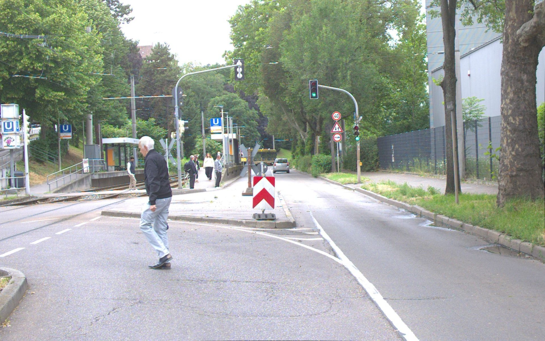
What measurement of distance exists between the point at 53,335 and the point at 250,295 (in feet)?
9.94

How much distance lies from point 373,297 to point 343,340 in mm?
2652

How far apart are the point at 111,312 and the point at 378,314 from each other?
2.62 metres

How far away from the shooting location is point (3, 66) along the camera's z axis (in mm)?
56674

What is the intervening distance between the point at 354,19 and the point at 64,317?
65.9 meters

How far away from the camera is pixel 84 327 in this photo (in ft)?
28.7

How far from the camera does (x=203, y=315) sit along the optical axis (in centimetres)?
953

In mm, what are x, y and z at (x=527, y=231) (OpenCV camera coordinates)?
(4431, 1102, 16793)

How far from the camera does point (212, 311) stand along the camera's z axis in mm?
9703

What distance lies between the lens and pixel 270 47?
7621 centimetres

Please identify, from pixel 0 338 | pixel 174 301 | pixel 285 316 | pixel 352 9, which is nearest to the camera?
pixel 0 338

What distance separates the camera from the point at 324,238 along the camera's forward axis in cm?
1883

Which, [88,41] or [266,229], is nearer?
[266,229]

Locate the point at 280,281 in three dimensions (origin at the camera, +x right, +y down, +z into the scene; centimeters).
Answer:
(13, 141, 1206)

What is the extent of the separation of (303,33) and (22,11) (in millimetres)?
19623

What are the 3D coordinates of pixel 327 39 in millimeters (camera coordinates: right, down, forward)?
(3827, -8570, 66044)

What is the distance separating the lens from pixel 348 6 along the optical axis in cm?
6768

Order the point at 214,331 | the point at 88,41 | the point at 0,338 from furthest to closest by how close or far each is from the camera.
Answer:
1. the point at 88,41
2. the point at 214,331
3. the point at 0,338

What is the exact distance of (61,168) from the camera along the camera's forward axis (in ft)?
208

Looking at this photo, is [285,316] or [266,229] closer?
[285,316]

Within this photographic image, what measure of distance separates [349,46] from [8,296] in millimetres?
58828

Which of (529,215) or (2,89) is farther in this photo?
(2,89)

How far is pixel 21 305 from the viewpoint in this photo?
966cm
